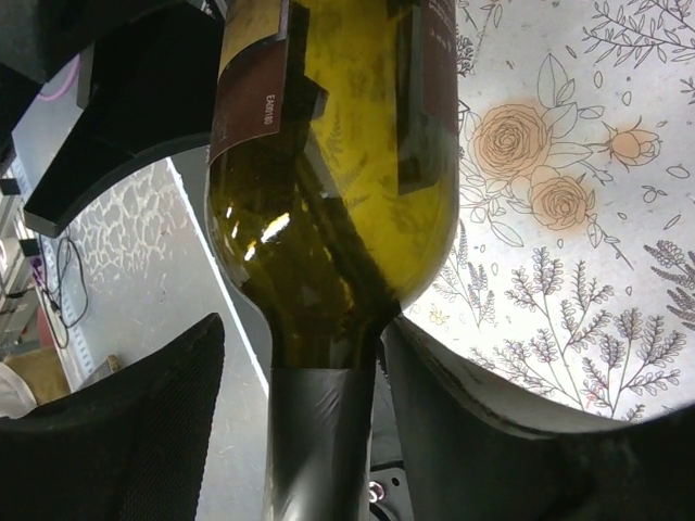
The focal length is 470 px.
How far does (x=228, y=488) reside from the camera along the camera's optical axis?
1.537ft

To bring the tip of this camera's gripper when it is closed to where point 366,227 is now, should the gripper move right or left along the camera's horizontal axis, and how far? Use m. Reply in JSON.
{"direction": "right", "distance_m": 0.018}

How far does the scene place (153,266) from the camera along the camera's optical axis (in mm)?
485

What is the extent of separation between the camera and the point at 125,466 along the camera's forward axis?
68mm

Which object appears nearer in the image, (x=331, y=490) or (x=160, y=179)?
(x=331, y=490)

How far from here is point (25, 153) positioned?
66.4 cm

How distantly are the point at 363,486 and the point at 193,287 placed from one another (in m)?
0.364

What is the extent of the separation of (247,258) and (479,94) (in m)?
0.197

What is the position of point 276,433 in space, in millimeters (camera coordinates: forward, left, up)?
(117, 18, -44)

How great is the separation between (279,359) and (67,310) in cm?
66.2

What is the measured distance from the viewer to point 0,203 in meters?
0.704

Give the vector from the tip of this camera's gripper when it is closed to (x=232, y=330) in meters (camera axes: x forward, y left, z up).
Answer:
(0.271, 0.091, -0.044)

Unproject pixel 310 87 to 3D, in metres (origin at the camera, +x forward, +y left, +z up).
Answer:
(0.111, 0.009, 0.041)

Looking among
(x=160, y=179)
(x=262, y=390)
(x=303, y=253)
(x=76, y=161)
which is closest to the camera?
(x=303, y=253)

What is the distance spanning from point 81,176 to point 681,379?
0.872ft

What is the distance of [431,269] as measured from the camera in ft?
0.408

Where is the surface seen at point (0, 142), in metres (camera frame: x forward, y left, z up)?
(0.098, 0.077, 0.026)

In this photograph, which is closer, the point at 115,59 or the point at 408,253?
the point at 408,253

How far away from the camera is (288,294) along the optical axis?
11.4 cm

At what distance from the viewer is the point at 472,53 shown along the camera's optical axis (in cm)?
26.0

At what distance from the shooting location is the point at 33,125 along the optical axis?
0.629 metres

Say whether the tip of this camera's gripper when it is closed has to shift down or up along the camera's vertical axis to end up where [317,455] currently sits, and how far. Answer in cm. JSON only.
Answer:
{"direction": "down", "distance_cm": 2.7}

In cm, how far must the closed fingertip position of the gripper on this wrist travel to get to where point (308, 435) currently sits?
4.3

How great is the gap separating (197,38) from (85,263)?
0.514m

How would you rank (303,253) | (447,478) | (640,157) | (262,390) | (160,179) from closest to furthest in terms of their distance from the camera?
1. (447,478)
2. (303,253)
3. (640,157)
4. (262,390)
5. (160,179)

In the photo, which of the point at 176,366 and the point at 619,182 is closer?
the point at 176,366

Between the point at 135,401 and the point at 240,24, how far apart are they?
0.329 ft
